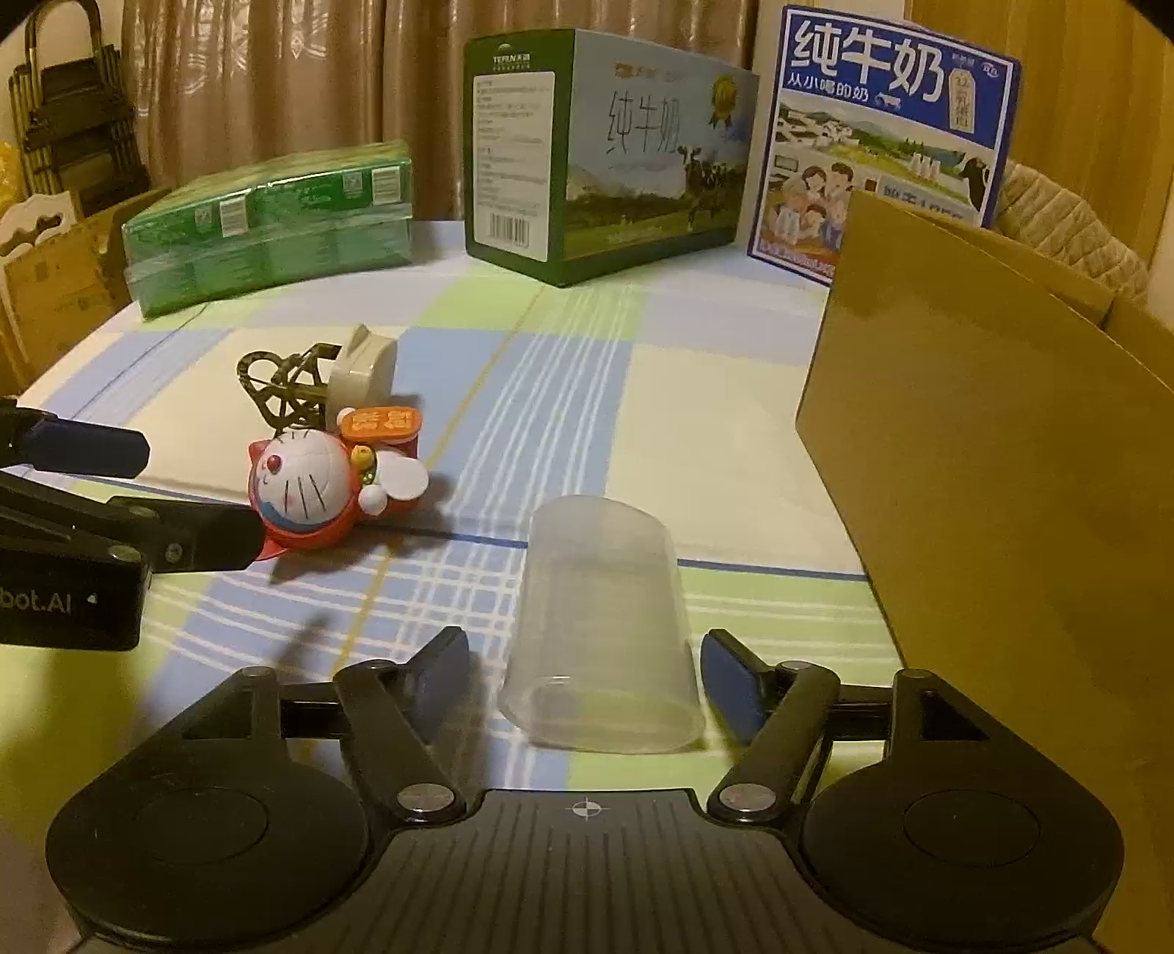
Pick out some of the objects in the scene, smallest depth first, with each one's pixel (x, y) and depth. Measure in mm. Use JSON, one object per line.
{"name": "translucent plastic cup", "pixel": [600, 658], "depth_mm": 120}
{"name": "blue milk box", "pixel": [913, 114], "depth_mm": 309}
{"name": "green milk carton box", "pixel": [588, 154], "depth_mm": 333}
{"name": "green tissue pack", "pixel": [289, 219], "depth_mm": 354}

